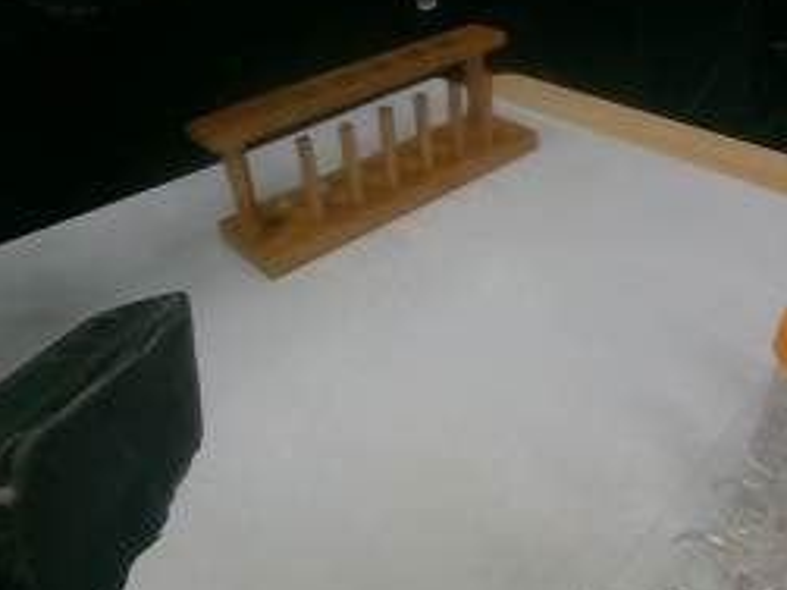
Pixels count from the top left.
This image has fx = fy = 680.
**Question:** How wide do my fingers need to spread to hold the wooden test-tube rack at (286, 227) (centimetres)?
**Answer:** The width of the wooden test-tube rack at (286, 227) is 9.9 centimetres.

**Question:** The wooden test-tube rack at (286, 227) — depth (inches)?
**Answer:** From the viewpoint of this photo, the wooden test-tube rack at (286, 227) is 17.2 inches away.

